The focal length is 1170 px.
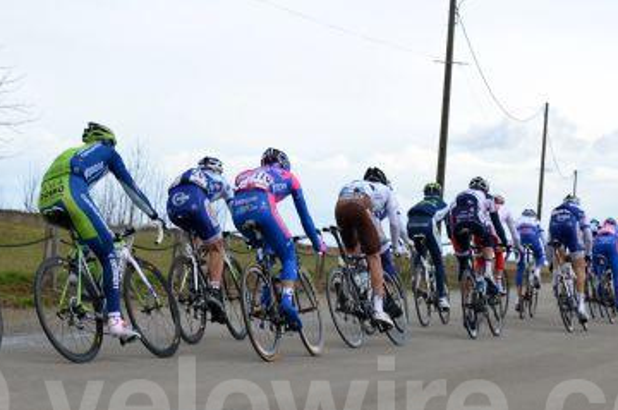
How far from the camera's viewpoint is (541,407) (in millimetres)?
8506

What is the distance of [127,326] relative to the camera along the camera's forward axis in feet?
33.0

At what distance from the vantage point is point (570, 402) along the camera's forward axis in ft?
29.1

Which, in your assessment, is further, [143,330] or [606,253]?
[606,253]

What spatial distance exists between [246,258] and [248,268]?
16.3 meters

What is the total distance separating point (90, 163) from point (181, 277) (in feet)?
5.95

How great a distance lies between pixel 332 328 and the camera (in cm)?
1598

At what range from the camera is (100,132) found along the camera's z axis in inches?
399

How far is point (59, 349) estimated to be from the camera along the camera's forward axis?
9906 mm

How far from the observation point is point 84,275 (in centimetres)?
998

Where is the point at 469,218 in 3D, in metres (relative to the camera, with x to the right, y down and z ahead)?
(2.18, 0.19, 15.74)

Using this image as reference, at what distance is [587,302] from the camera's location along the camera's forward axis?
22.6 meters

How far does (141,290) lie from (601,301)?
1347 cm

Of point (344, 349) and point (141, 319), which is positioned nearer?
point (141, 319)

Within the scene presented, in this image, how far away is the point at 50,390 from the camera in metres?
8.19

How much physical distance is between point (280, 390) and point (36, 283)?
7.52 feet

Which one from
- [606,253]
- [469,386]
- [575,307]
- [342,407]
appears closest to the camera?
[342,407]

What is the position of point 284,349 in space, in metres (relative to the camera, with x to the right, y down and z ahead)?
(-0.26, 1.53, 12.33)

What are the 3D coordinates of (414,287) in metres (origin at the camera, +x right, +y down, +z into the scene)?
(1.52, 1.19, 16.73)

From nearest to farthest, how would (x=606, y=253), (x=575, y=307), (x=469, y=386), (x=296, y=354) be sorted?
1. (x=469, y=386)
2. (x=296, y=354)
3. (x=575, y=307)
4. (x=606, y=253)

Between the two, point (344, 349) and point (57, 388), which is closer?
point (57, 388)

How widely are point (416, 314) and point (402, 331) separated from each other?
159 inches

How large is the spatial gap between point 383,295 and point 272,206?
228 cm
